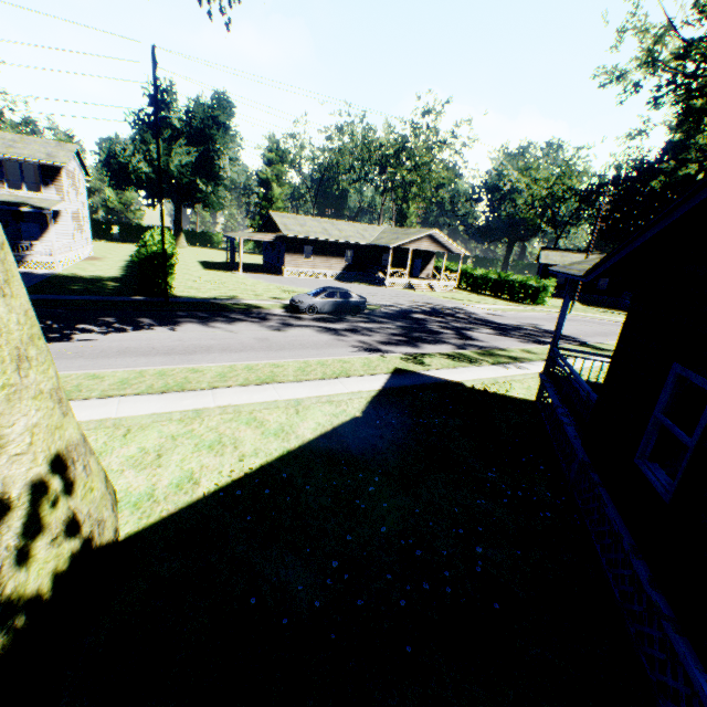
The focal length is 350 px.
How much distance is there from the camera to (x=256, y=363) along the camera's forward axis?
12.7 m

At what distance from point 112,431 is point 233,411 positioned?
2679 mm

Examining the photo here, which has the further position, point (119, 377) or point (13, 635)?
point (119, 377)

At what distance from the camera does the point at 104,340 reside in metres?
13.6

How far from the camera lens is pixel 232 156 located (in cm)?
6203

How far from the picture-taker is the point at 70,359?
1156cm

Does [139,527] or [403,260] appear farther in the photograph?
[403,260]

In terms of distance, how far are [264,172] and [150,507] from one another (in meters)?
67.5

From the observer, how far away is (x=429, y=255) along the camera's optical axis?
4631 centimetres

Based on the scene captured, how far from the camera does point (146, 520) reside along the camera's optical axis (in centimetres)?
576

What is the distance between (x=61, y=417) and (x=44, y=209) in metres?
30.4

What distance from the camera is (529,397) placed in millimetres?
12734

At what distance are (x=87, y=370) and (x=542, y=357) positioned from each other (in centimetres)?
1892

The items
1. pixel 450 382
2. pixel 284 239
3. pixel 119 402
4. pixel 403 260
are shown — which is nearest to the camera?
pixel 119 402

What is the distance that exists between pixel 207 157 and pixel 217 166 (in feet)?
16.9

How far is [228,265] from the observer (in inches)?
1724

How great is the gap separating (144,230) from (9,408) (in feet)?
254

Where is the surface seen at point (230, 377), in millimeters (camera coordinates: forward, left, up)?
(11320, 3944, -761)

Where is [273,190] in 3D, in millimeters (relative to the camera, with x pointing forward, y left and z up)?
(64312, 14571, 29644)

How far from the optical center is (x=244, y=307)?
21.4 meters

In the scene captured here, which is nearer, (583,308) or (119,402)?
(119,402)

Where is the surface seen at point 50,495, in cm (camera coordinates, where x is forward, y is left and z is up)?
(397, 340, -159)

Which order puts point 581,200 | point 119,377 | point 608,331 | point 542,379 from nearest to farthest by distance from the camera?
point 119,377 → point 542,379 → point 608,331 → point 581,200
